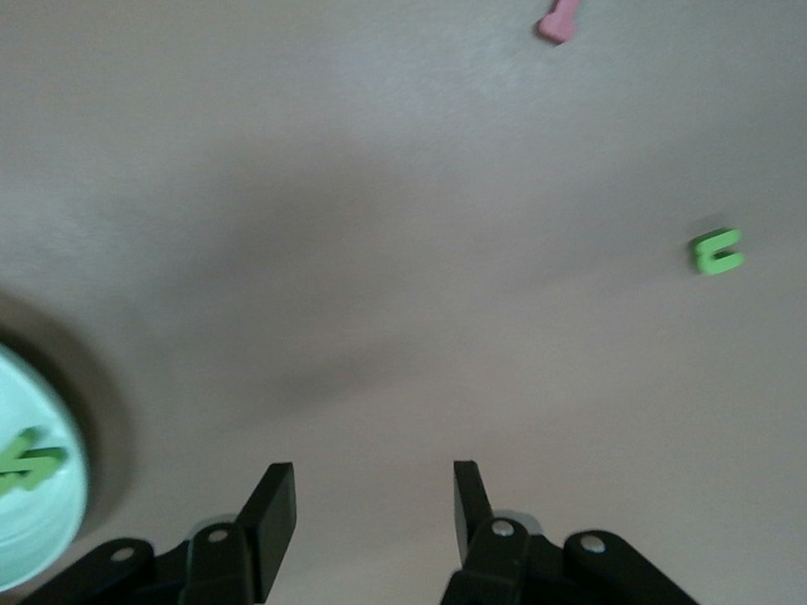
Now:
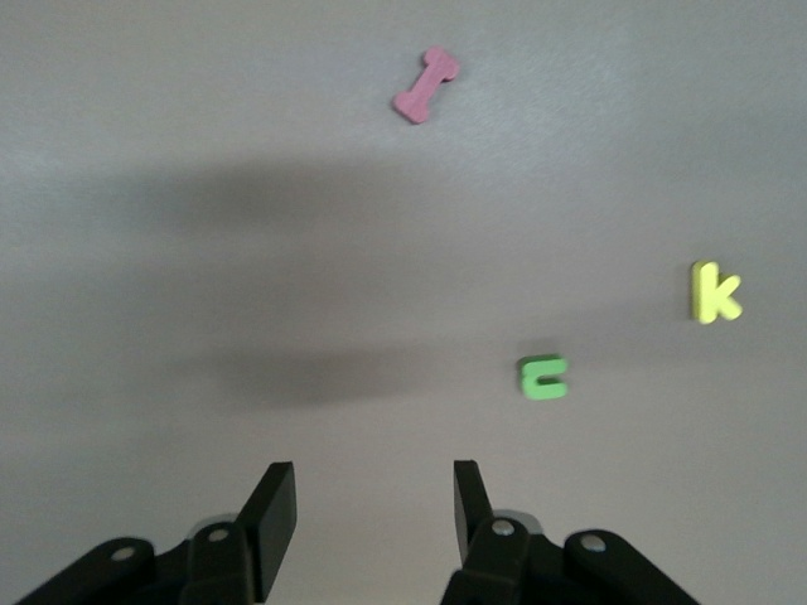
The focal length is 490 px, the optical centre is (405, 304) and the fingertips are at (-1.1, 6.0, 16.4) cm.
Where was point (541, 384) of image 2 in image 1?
[716, 258]
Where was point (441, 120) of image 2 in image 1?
[584, 32]
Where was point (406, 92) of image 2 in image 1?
[550, 13]
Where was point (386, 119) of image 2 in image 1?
[532, 47]
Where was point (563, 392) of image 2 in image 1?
[739, 261]
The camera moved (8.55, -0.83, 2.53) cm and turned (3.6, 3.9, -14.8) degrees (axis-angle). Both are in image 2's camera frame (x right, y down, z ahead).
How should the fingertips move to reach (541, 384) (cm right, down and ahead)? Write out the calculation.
Same point in image 1: (716, 258)
Lens distortion: small
Without the rotation = (716, 258) rotated by (-3.6, -3.9, 14.8) degrees = (669, 363)
Disparity in x = 669 - 541 = 128 px
Pixels from centre = 669 - 405 = 264 px
Depth = (focal length × move right - pixels from centre × move ahead) / disparity = (490 × 8.55 - 264 × 2.53) / 128 = (4189.5 - 667.92) / 128 = 3521.58 / 128 = 27.5 cm
Right of the camera = (x - centre x) × depth / focal length = (541 - 405) × 27.5 / 490 = 7.6 cm
Down from the camera = (y - centre y) × depth / focal length = (384 - 304) × 27.5 / 490 = 4.5 cm
From the fingertips = (right, down, depth) - fingertips = (7.6, 4.5, 27.5) - (-1.1, 6.0, 16.4) = (8.7, -1.5, 11.1) cm
Would closing now pinch that exact spot? no
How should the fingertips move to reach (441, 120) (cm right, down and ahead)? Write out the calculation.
Same point in image 1: (584, 32)
Lens distortion: small
Without the rotation = (584, 32) rotated by (-3.6, -3.9, 14.8) degrees = (599, 124)
Disparity in x = 599 - 441 = 158 px
Pixels from centre = 599 - 405 = 194 px
Depth = (focal length × move right - pixels from centre × move ahead) / disparity = (490 × 8.55 - 194 × 2.53) / 158 = (4189.5 - 490.82) / 158 = 3698.68 / 158 = 23.4 cm
Right of the camera = (x - centre x) × depth / focal length = (441 - 405) × 23.4 / 490 = 1.7 cm
Down from the camera = (y - centre y) × depth / focal length = (120 - 304) × 23.4 / 490 = -8.8 cm
From the fingertips = (right, down, depth) - fingertips = (1.7, -8.8, 23.4) - (-1.1, 6.0, 16.4) = (2.8, -14.8, 7.0) cm
Would closing now pinch that exact spot? no
